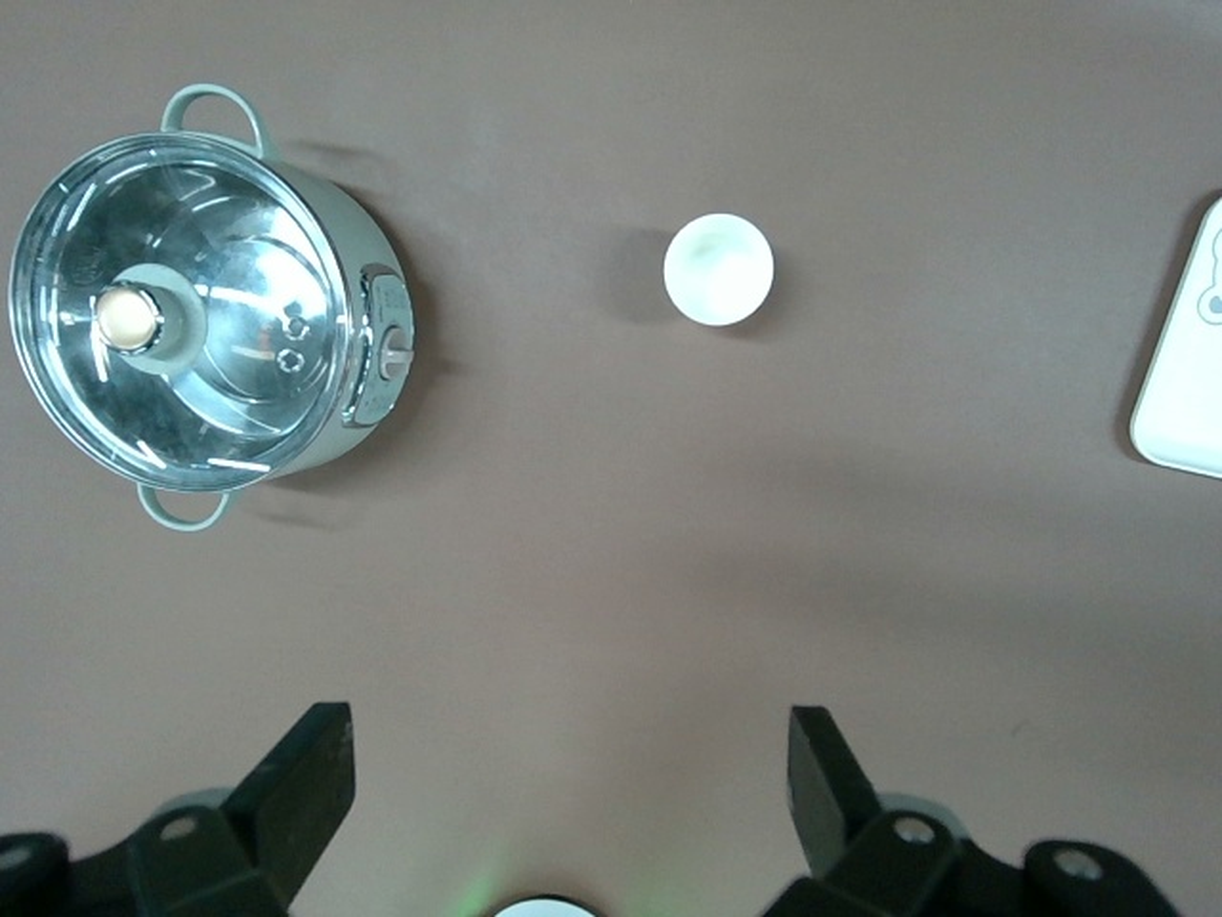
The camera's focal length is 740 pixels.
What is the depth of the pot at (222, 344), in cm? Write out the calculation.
Real span ~ 26.1 cm
Opposite edges: (76, 442), (333, 186)
Apparent span = sqrt((333 - 76)**2 + (442 - 186)**2) = 363 px
Distance from the camera = focal length * real span / apparent span = 740 * 26.1 / 363 = 53.2 cm
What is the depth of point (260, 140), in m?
0.496
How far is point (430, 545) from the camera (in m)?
0.663
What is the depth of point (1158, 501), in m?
0.613
